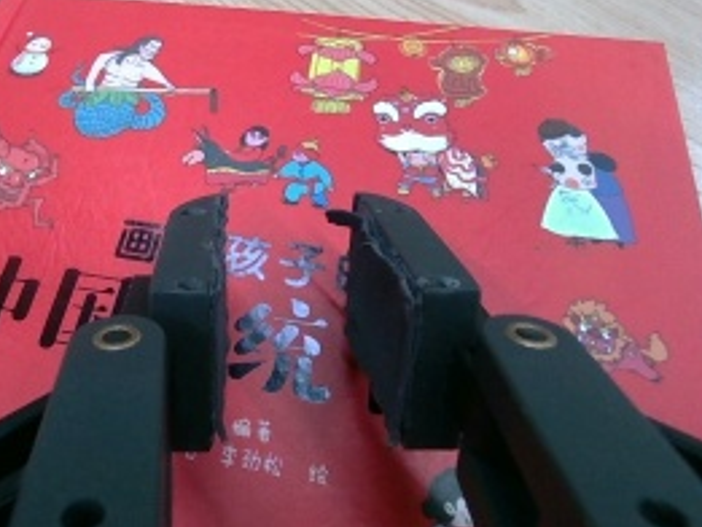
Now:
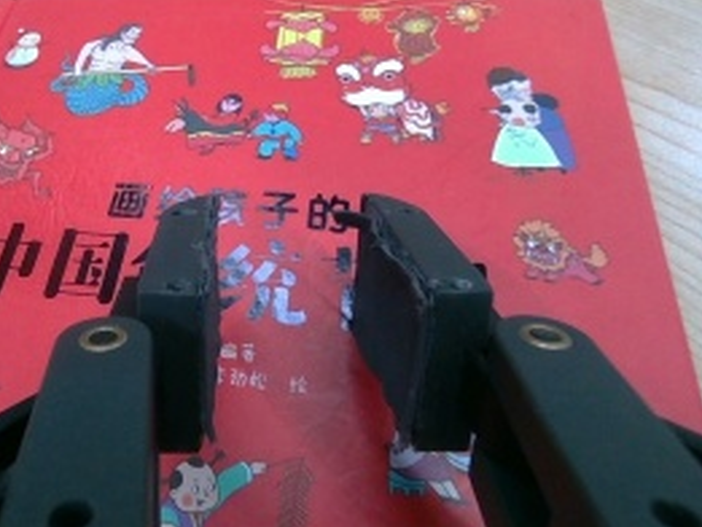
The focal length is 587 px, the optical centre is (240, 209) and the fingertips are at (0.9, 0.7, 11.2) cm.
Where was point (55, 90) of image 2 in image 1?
[63, 105]
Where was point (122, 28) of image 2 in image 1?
[140, 40]
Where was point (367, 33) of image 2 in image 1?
[408, 68]
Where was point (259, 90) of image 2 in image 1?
[288, 123]
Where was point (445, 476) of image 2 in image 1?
out of view
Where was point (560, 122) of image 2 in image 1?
[618, 187]
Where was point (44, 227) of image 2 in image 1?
[43, 263]
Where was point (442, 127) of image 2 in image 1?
[487, 183]
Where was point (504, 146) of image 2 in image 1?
[555, 211]
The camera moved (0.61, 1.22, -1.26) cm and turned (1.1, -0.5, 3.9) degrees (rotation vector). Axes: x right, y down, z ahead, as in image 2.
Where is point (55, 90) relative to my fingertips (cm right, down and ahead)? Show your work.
In image 1: (63, 105)
Lens distortion: small
Corrected for the turn = (63, 105) rotated by (-1.1, 0.5, -3.9) degrees = (63, 129)
Shift in y = 129 − 90 = 39 px
Pixels from centre = 129 − 209 = -80 px
Depth = (focal length × move down − pixels from centre × move ahead) ÷ shift = (587 × 1.22 − (-80) × (-1.26)) ÷ 39 = (716.14 − 100.8) ÷ 39 = 615.34 ÷ 39 = 15.8 cm
Right of the camera = (x − centre x) × depth ÷ focal length = (55 − 240) × 15.8 ÷ 587 = -5.0 cm
Down from the camera = (y − centre y) × depth ÷ focal length = (90 − 209) × 15.8 ÷ 587 = -3.2 cm
Offset = (right, down, depth) − fingertips = (-5.0, -3.2, 15.8) − (0.9, 0.7, 11.2) = (-5.9, -3.9, 4.6) cm
Between the fingers? no
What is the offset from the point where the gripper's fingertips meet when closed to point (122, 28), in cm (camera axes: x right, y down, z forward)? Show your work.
In image 1: (140, 40)
Lens distortion: small
Corrected for the turn = (140, 40) rotated by (-1.1, 0.5, -3.9) degrees = (135, 59)
Shift in y = 59 − 28 = 31 px
Pixels from centre = 59 − 209 = -150 px
Depth = (focal length × move down − pixels from centre × move ahead) ÷ shift = (587 × 1.22 − (-150) × (-1.26)) ÷ 31 = (716.14 − 189) ÷ 31 = 527.14 ÷ 31 = 17.0 cm
Right of the camera = (x − centre x) × depth ÷ focal length = (122 − 240) × 17.0 ÷ 587 = -3.4 cm
Down from the camera = (y − centre y) × depth ÷ focal length = (28 − 209) × 17.0 ÷ 587 = -5.2 cm
Offset = (right, down, depth) − fingertips = (-3.4, -5.2, 17.0) − (0.9, 0.7, 11.2) = (-4.3, -5.9, 5.8) cm
Between the fingers? no
